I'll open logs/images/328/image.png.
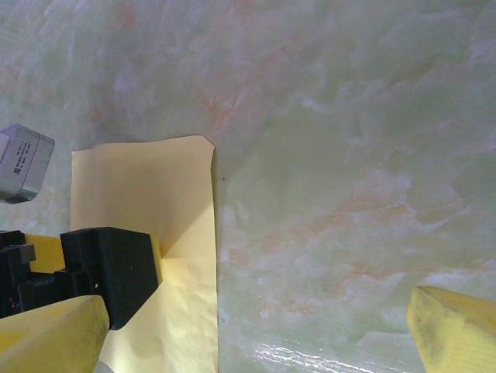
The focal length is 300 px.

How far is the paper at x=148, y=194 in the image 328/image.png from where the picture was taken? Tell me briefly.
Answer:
Roughly 244 millimetres.
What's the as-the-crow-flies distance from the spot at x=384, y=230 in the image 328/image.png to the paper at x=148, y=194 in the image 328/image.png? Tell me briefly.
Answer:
177 millimetres or so.
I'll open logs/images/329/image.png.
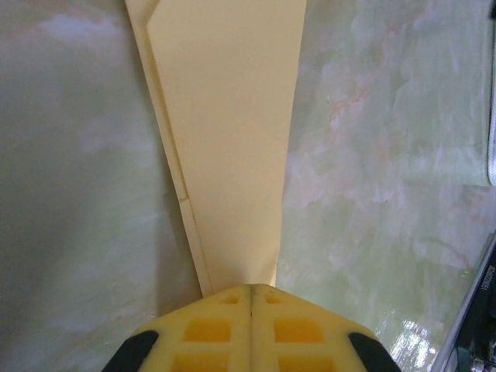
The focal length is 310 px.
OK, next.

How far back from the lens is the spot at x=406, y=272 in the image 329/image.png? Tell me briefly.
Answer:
Roughly 186 millimetres.
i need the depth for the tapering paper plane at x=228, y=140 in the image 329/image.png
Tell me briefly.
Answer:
Roughly 81 millimetres from the viewpoint.
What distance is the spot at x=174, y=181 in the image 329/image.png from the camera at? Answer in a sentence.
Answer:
That's 76 millimetres.
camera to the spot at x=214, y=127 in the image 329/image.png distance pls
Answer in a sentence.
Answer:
That's 78 millimetres.
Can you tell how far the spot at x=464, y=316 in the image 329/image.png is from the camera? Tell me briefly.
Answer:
293 millimetres or so.
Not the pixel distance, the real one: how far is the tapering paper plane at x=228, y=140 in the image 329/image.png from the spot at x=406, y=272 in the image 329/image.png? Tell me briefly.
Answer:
Looks like 161 millimetres.
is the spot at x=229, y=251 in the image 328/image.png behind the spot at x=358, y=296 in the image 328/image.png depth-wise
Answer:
Yes.
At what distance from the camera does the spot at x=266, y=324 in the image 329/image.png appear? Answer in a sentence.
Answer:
I'd say 68 millimetres.
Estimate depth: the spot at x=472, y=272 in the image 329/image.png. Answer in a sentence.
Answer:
Its depth is about 303 millimetres.
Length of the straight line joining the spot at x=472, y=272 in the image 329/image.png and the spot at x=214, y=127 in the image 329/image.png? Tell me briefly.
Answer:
Roughly 340 millimetres in a straight line.
